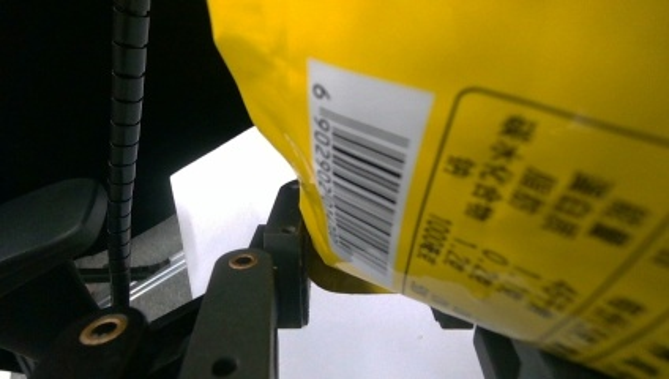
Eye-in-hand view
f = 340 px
Report the depth value at the spot at (54, 289). Answer: Around 0.253 meters
Report the depth value at the spot at (60, 89). Answer: Around 0.726 meters
Report the depth value at the spot at (330, 362). Answer: Around 0.203 meters
Report the depth value at the spot at (223, 193). Answer: Around 0.350 meters
Report the depth value at the spot at (305, 341). Answer: Around 0.217 meters
